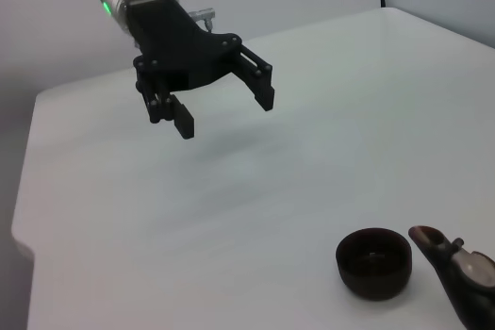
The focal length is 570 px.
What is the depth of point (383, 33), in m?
0.87
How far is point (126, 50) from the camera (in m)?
0.87
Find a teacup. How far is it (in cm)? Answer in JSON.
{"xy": [373, 260], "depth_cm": 39.9}
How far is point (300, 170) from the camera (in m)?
0.55
